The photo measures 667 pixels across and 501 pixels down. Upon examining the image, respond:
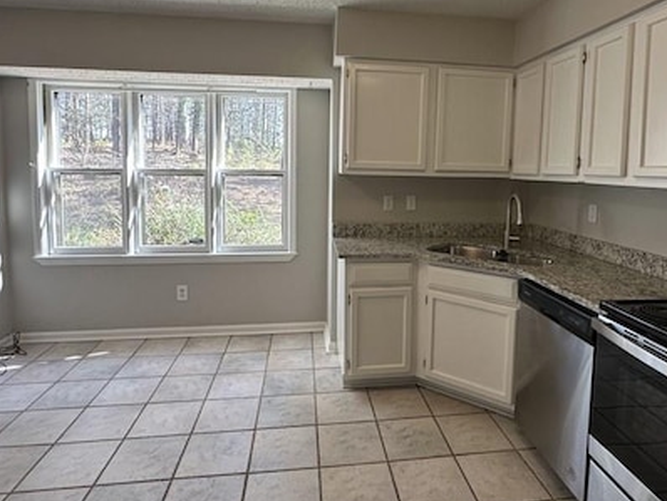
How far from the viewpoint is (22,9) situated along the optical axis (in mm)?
2945

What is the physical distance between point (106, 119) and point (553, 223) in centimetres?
364

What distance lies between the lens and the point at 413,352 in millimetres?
2919

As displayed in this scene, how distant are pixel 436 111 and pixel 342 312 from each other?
1.51m

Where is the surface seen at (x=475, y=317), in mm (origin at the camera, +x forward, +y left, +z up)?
(2560, -840, -377)

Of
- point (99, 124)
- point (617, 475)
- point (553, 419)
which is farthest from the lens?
point (99, 124)

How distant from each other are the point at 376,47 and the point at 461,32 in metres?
0.62

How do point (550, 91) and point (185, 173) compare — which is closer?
point (550, 91)

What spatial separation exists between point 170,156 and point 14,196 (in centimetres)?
124

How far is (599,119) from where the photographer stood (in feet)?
6.79

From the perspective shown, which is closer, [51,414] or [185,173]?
[51,414]

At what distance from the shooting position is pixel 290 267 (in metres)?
3.90

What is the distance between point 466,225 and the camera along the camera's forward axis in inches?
131

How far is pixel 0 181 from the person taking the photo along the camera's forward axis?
11.8ft

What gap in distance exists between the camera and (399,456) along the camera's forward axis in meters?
2.31

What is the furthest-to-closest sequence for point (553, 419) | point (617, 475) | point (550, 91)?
point (550, 91) > point (553, 419) > point (617, 475)

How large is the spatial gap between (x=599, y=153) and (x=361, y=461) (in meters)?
1.96

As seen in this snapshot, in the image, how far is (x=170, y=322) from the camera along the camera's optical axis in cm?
392

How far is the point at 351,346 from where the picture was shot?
2.87m

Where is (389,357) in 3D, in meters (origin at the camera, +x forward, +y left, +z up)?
(2.91, -0.38, -0.68)

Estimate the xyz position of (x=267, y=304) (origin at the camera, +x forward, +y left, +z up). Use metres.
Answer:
(3.95, 0.57, -0.44)

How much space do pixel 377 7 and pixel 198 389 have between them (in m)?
2.76

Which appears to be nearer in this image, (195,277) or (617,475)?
(617,475)
